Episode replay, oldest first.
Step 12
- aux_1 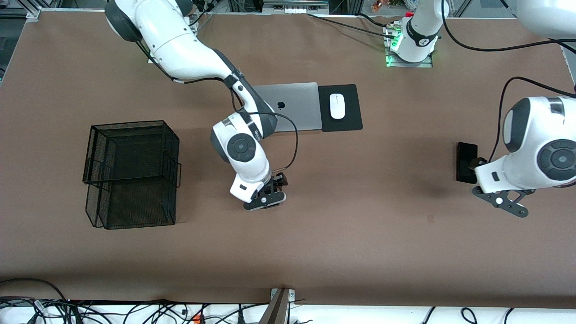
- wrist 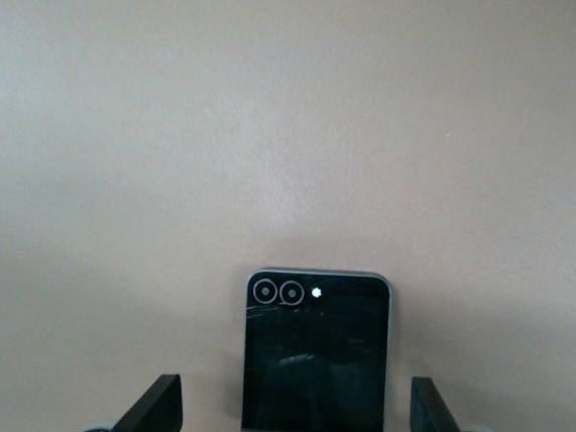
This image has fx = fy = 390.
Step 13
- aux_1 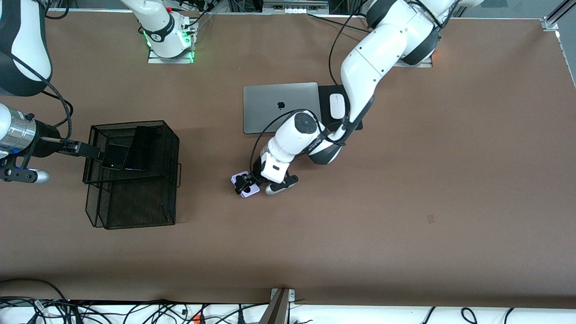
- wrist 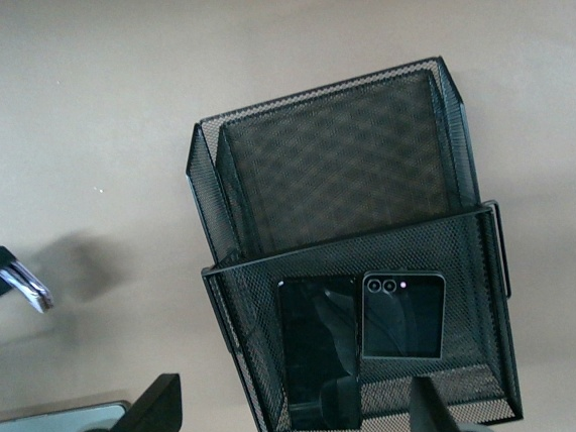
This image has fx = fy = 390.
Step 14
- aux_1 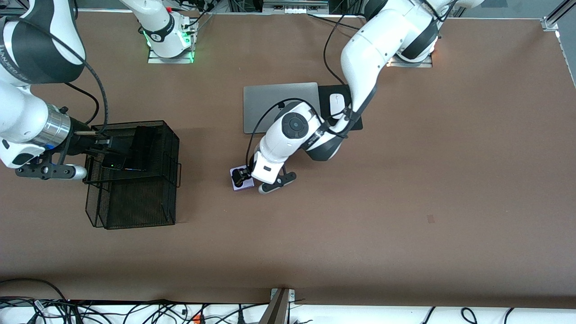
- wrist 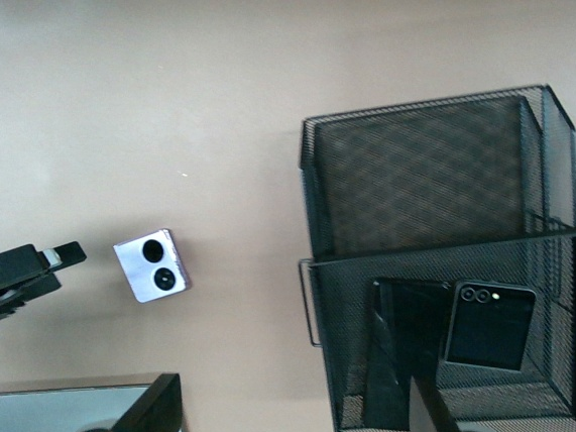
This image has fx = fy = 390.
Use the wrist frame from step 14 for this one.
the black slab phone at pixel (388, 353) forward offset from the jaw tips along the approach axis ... 8.1 inches.
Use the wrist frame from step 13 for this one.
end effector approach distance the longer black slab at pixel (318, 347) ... 7.7 inches.
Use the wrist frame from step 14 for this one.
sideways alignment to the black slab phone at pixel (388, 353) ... Right 2.9 inches.
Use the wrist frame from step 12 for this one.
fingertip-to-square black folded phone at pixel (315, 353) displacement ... Right 0.2 inches / up 0.0 inches / forward 1.3 inches.
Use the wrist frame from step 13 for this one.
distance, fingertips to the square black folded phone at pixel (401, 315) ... 7.8 inches.
